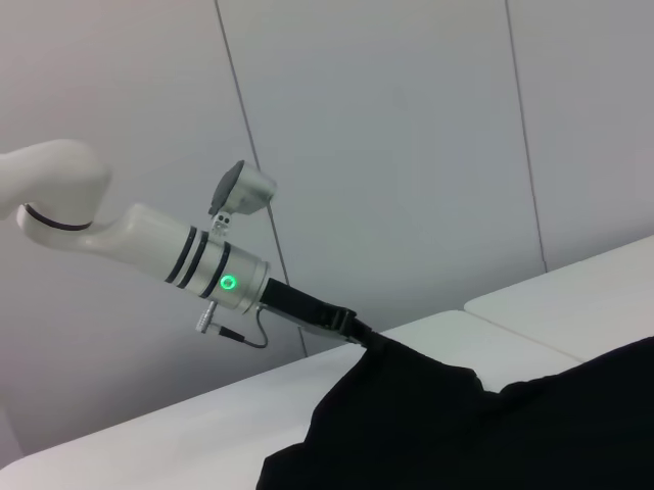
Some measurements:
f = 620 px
Tell me the distance between the camera and the pale panelled wall at (409, 153). Tell me briefly. -> The pale panelled wall at (409, 153) sits about 0.876 meters away.
What's the distance to the point at (536, 385) from the camera position? Tell me briefly. -> Approximately 0.593 meters.
When you look at this picture and think about how far things are from the camera, which would you say is nearer, the point at (629, 213) or the shirt at (480, 430)? Tell me briefly. -> That would be the shirt at (480, 430).
What's the depth to the point at (409, 187)? Tell me briefly. -> Approximately 0.886 meters.
